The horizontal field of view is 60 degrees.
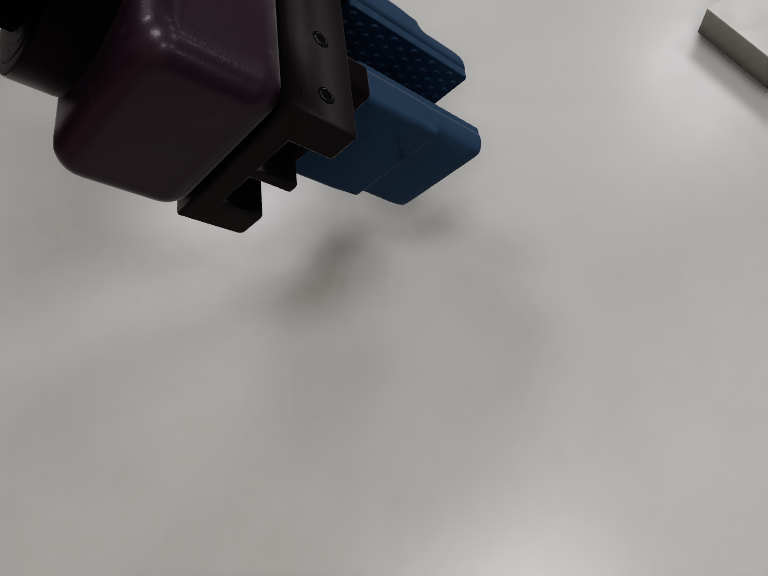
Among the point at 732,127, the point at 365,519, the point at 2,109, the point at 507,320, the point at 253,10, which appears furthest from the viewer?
the point at 2,109

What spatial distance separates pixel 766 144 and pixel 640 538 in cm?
16.6

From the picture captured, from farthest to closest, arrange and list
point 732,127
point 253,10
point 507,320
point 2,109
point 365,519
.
1. point 2,109
2. point 732,127
3. point 507,320
4. point 365,519
5. point 253,10

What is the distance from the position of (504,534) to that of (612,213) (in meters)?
0.13

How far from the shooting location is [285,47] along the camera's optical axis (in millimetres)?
152

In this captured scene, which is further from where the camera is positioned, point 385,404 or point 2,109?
point 2,109

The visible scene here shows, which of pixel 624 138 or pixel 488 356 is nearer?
pixel 488 356

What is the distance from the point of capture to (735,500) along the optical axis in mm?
216

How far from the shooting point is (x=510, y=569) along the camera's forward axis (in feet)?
0.70

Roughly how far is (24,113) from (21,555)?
0.671 ft

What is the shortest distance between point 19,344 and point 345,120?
0.621ft

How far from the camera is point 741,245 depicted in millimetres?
253

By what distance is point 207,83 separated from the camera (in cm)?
13.6

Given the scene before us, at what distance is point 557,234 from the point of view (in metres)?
0.26

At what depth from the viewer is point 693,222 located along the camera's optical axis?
0.26 meters

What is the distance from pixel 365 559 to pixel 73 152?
15.4 cm

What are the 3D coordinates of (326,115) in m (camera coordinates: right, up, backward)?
(-0.013, 0.039, -0.152)

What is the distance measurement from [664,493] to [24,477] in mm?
226

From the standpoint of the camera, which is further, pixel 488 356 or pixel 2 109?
pixel 2 109

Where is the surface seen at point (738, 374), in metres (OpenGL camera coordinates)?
(0.124, -0.030, -0.233)

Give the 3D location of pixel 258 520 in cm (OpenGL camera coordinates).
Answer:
(-4.3, -8.0, -23.0)

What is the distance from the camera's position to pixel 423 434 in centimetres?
23.6

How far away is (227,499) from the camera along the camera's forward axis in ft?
0.77
